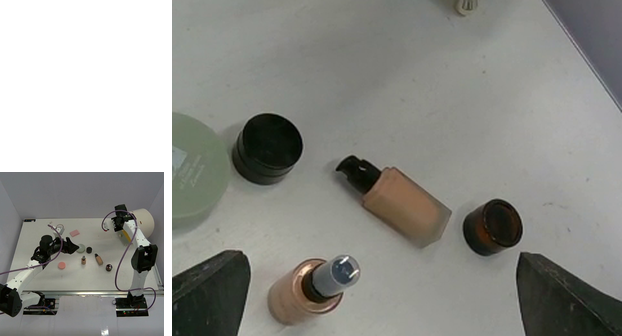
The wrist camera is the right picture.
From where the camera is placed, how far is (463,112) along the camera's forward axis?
53.1 cm

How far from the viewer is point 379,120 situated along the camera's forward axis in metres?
0.47

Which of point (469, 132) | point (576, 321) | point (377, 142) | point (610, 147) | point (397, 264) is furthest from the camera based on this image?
point (610, 147)

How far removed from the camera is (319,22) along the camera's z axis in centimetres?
48.2

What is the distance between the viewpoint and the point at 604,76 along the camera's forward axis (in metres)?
0.75

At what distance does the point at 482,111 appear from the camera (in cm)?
54.5

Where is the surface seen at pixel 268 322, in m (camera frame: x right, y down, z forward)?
(-0.090, 0.108, 0.346)

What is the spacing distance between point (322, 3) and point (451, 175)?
20.5cm

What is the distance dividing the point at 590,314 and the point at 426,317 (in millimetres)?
333

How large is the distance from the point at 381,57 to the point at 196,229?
249 mm

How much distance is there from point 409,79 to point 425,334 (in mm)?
248

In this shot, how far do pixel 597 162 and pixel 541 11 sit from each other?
0.22 metres

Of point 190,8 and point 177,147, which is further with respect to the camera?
point 190,8

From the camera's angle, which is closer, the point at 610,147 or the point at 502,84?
the point at 502,84

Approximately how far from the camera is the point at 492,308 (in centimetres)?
44.6

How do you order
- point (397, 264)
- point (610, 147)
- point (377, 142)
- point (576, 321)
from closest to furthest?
1. point (576, 321)
2. point (397, 264)
3. point (377, 142)
4. point (610, 147)

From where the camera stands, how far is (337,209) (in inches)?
16.16

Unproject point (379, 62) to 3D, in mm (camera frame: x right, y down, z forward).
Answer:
(-16, -102, 501)

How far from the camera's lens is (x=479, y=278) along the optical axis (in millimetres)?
453

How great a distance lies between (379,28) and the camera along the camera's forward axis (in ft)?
1.70

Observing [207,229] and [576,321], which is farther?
[207,229]

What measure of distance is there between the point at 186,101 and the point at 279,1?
14.0cm

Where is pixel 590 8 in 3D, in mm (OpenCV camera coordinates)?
(271, -223, 723)
